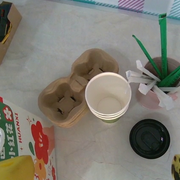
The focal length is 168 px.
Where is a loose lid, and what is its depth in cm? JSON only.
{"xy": [149, 138], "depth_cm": 39.8}
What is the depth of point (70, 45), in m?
0.537
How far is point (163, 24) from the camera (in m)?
0.312
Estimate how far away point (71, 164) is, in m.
0.421
